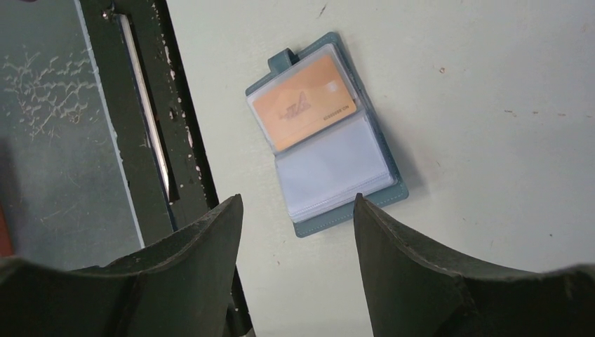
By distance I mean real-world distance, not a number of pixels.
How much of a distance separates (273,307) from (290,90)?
0.749 feet

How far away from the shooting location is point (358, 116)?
25.5cm

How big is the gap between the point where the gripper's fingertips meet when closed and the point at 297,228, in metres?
0.116

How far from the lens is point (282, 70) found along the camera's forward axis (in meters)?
0.272

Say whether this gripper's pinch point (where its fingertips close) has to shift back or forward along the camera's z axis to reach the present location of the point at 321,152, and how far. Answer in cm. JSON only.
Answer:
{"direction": "forward", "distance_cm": 11.2}

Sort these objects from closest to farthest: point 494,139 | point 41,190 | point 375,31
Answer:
point 494,139
point 375,31
point 41,190

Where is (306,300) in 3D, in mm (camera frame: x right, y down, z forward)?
(7, 135, 309)

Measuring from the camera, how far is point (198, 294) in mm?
85

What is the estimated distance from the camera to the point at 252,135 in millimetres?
313

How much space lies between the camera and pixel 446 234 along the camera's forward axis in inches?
9.80

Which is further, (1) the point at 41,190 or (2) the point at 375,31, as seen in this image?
(1) the point at 41,190

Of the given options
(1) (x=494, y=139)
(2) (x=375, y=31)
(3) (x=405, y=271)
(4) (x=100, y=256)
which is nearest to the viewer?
(3) (x=405, y=271)

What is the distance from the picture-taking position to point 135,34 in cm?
35.9

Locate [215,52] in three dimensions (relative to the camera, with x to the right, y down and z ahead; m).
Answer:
(-0.090, -0.123, 0.319)

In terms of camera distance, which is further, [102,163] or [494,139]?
[102,163]

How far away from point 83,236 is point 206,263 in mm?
464

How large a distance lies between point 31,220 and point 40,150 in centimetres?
12.7

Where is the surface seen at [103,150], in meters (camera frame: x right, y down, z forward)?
(-0.264, -0.024, 0.402)

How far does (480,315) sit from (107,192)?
0.464 metres

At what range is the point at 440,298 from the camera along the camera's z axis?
0.193 ft

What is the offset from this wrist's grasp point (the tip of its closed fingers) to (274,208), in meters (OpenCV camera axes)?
(-0.025, 0.024, 0.164)

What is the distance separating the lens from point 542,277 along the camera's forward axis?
39 mm

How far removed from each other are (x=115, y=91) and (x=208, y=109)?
0.478 feet

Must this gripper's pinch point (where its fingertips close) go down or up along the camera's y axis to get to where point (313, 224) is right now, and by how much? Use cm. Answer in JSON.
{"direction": "down", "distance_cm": 3.0}

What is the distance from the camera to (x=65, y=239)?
46.3 centimetres

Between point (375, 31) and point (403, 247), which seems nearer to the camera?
point (403, 247)

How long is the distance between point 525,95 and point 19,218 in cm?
72.0
